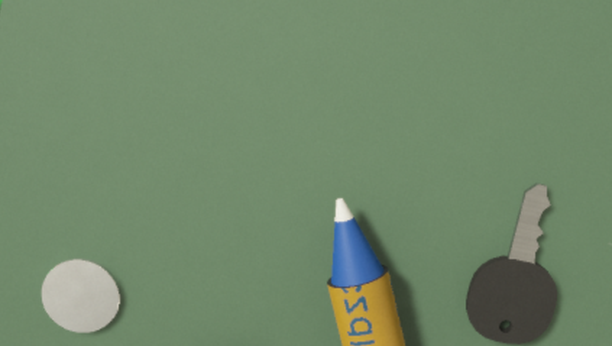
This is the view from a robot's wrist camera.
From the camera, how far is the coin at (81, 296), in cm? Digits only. 20.9
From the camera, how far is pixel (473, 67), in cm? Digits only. 18.8
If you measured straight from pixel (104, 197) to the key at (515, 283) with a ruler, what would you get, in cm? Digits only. 12.1
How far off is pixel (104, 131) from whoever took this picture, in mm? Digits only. 201
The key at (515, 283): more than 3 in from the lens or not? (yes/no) Yes
